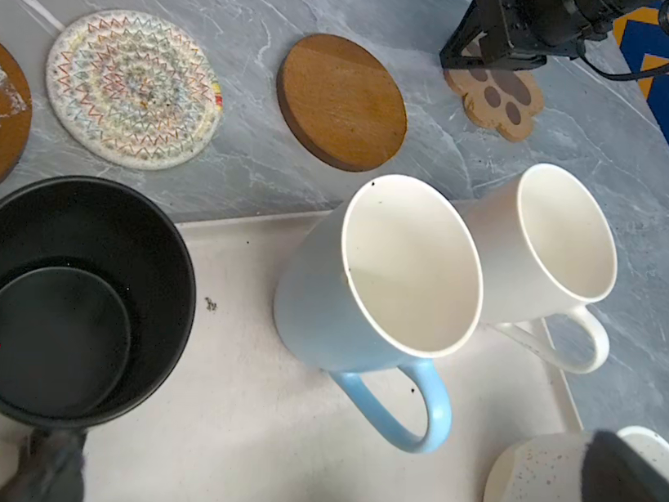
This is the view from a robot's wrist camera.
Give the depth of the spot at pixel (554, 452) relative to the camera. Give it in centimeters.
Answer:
34
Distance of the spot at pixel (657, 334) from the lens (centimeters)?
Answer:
53
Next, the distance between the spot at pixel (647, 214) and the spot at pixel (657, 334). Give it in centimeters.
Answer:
13
